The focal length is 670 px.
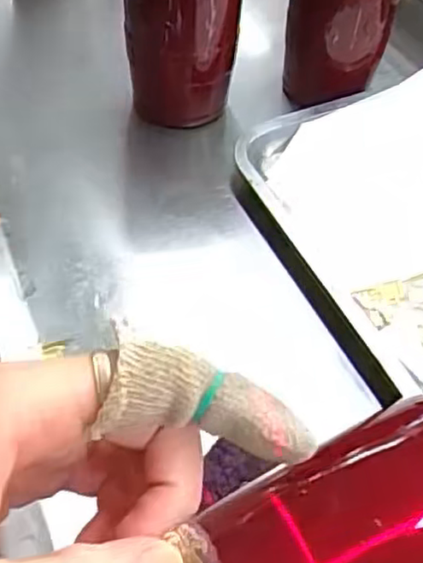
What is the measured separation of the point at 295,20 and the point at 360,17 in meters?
0.052

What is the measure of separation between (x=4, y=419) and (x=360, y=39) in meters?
0.454

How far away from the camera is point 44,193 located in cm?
47.1

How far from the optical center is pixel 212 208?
1.526ft

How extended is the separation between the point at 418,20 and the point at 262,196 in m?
0.288

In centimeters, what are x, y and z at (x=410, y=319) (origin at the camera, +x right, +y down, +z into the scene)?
(12.1, 2.3, 40.1)

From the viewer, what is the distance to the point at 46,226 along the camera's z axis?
0.452 m

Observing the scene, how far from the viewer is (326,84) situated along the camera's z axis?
0.552 m

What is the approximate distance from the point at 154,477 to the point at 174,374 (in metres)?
0.034

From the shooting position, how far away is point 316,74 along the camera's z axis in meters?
0.548

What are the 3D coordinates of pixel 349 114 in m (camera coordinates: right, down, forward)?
(0.108, -0.131, 0.507)

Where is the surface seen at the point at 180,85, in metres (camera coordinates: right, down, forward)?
(-0.023, -0.148, 0.495)

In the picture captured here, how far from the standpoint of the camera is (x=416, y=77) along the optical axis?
52.5cm

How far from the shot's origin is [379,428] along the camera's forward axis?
0.225m

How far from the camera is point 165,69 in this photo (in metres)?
0.484

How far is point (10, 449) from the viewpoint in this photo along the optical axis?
0.174 m

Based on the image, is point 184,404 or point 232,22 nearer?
point 184,404

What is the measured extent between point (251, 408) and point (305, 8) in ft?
1.362

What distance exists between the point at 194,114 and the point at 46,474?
14.16 inches

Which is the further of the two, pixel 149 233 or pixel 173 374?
pixel 149 233
